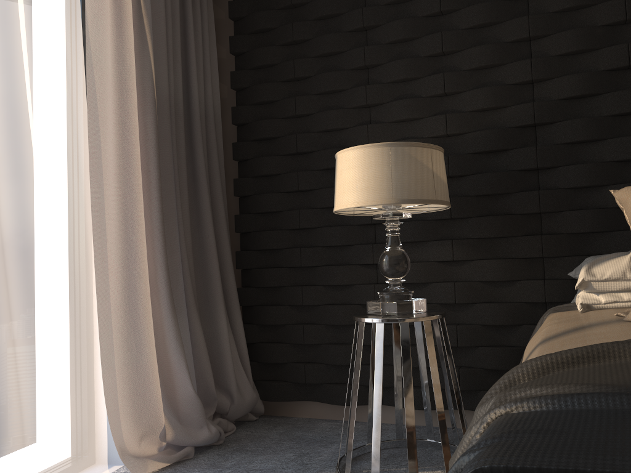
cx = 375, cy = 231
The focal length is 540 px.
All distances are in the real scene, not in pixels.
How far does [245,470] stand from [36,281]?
41.6 inches

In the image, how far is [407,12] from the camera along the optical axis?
2.69 m

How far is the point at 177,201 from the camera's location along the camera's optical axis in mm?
2525

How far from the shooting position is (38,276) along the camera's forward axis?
1806mm

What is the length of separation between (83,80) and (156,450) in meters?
1.53

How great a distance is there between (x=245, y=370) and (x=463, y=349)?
114 cm

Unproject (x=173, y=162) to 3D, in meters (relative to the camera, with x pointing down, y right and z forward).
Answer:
(-0.32, -0.94, 2.54)

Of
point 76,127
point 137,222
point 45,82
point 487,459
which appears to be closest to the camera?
point 487,459

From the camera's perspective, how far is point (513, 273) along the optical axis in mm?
2442

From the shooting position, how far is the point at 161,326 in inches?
90.4

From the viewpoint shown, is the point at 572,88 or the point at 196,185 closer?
the point at 572,88

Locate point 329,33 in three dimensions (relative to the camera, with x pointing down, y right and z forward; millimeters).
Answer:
(-1018, -231, 2793)

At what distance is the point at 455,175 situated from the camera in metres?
2.55

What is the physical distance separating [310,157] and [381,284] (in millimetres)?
766

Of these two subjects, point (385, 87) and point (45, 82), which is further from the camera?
point (385, 87)

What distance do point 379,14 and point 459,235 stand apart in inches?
46.5

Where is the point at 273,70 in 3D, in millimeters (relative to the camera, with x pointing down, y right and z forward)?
(-871, -551, 2939)

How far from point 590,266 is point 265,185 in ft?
5.67

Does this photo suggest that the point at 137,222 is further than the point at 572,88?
No

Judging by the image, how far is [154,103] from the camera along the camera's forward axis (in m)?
2.35

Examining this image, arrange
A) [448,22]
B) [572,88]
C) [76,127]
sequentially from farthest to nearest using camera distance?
1. [448,22]
2. [572,88]
3. [76,127]

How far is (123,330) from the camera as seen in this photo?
2178 millimetres

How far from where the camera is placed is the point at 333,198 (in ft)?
9.02
